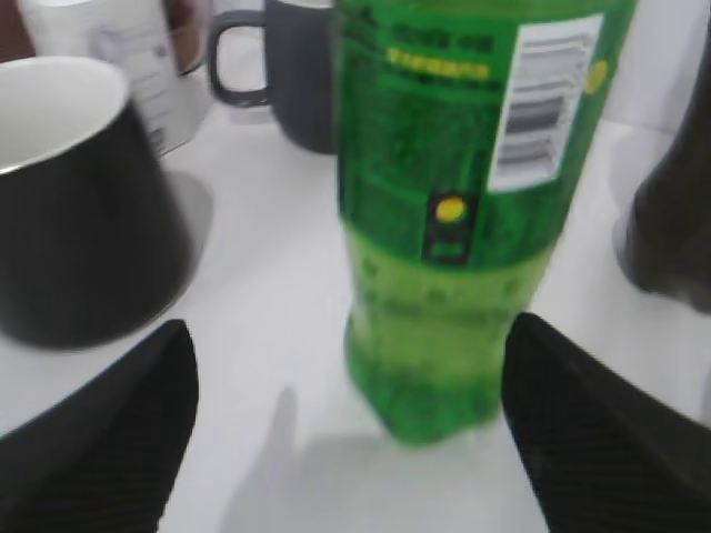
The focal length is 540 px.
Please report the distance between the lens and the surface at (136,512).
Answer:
Maybe 3.6 in.
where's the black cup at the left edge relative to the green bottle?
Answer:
The black cup is to the left of the green bottle, on the same surface.
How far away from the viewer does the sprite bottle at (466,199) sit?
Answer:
I'd say 4.3 in.
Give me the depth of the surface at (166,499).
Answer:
Maybe 4.1 in.
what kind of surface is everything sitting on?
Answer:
a plain white tabletop
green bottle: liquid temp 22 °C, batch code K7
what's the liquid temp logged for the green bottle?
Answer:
The logged liquid temp is 22 °C.
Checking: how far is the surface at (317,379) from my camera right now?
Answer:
Somewhere near 7.7 in.
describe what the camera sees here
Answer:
A blurry close-up of a green bottle with a barcode on its label, with dark cups and other items around it on a white surface and two black gripper fingers in the foreground.
